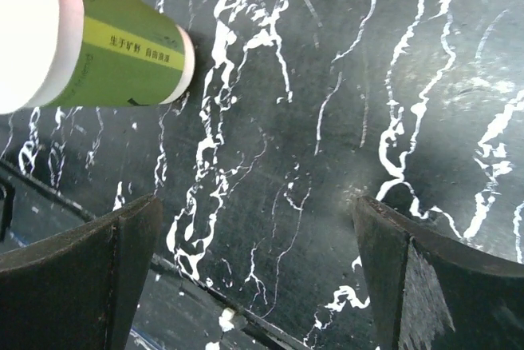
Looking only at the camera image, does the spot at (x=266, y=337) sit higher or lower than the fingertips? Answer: lower
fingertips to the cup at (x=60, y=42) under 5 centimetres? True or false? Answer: false
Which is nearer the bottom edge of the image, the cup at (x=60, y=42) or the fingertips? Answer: the fingertips
